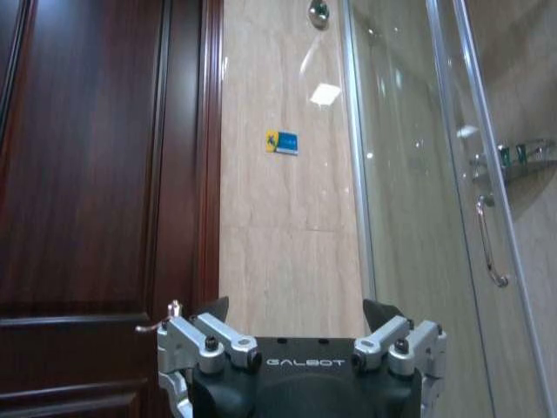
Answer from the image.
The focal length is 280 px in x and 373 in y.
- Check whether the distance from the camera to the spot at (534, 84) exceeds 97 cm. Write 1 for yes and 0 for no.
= 1
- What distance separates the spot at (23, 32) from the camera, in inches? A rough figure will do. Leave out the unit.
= 34
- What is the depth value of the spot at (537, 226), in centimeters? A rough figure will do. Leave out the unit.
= 122
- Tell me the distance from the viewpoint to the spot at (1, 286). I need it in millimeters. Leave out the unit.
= 727
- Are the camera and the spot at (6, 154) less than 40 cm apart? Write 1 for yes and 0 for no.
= 0
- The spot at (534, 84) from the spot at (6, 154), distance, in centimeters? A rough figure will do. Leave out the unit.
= 198
